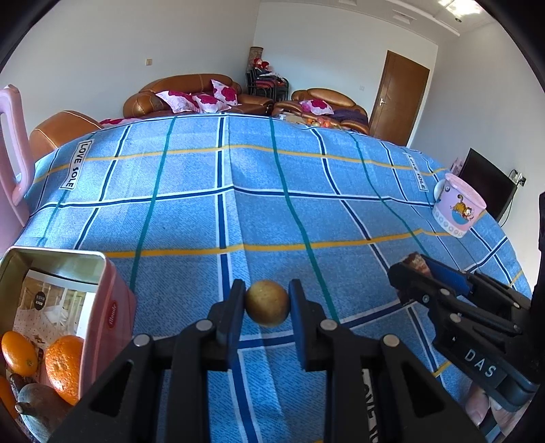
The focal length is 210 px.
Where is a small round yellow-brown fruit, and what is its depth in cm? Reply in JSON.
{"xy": [267, 307], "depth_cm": 10.3}
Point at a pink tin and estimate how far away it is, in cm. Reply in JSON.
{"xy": [112, 307], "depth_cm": 9.2}
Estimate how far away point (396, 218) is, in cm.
24.6
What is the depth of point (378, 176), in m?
0.31
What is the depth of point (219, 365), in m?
0.07
